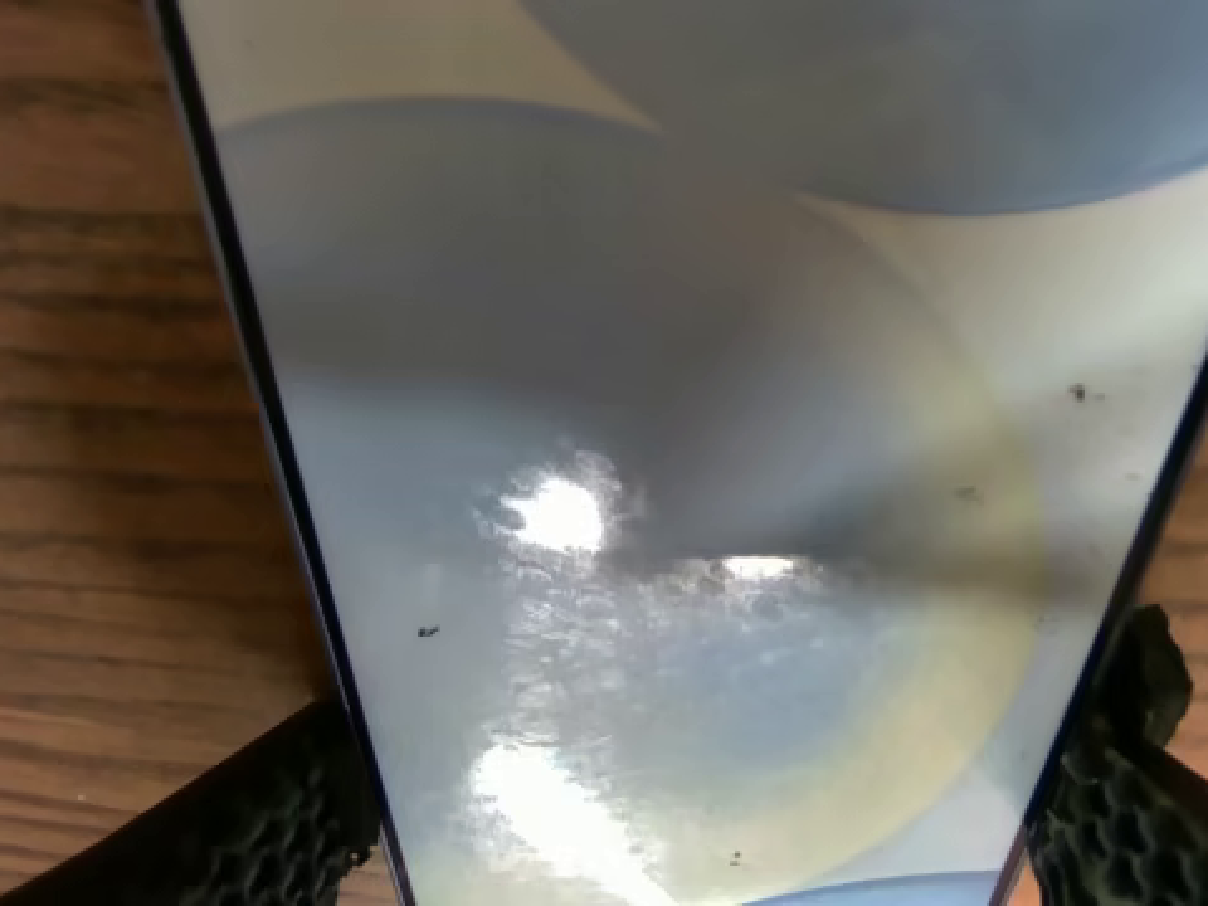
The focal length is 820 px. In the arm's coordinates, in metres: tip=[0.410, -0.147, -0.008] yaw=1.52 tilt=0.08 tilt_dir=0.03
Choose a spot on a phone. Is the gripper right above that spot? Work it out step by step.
Phone: at (743, 290)
Where the gripper would land: (657, 738)
Error right in the picture ≈ 0.007 m
Error up in the picture ≈ 0.054 m
Picture right, in the arm's axes = (cos(yaw), sin(yaw)) = (cos(1.52), sin(1.52)) = (0.051, 0.999)
Picture up, in the arm's axes = (-sin(yaw), cos(yaw)) = (-0.999, 0.051)
Move = error right · picture right + error up · picture up = 0.007 · (0.051, 0.999) + 0.054 · (-0.999, 0.051) = (-0.054, 0.010) m
Goal = tip + move = (0.410, -0.147) + (-0.054, 0.010) = (0.356, -0.137) m
Distance to move = √((-0.054)² + 0.010²) = 0.055 m
Lined up (within 0.02 m)? 0.055 ≥ 0.02, so no
